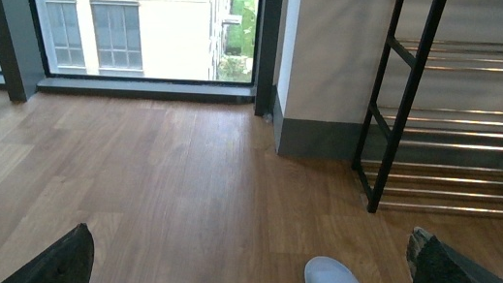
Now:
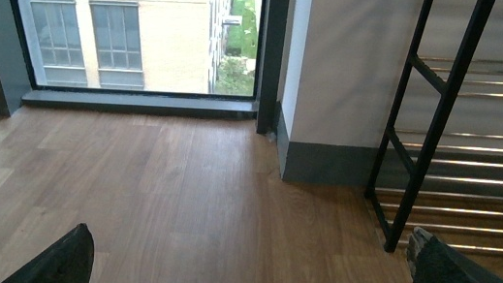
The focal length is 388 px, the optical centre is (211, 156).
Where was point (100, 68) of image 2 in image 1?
[101, 67]
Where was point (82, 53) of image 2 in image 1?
[83, 53]
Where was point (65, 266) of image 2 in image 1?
on the gripper
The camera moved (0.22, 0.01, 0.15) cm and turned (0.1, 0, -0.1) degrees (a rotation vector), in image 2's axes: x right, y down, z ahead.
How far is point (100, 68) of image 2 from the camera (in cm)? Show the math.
Match in image 1: (101, 67)
Lens distortion: small
With the camera's turn undone = (101, 67) rotated by (-0.1, 0, 0.1) degrees = (101, 68)
Shift in x = 101 - 100 = 1 px, too small to triangulate
Depth by eye ≈ 142.7 cm
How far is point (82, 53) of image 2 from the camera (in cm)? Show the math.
Match in image 1: (83, 53)
Lens distortion: small
With the camera's turn undone = (83, 53) rotated by (-0.1, 0, 0.1) degrees = (83, 54)
Shift in x = 83 - 82 = 1 px, too small to triangulate
Depth by eye ≈ 140.6 cm
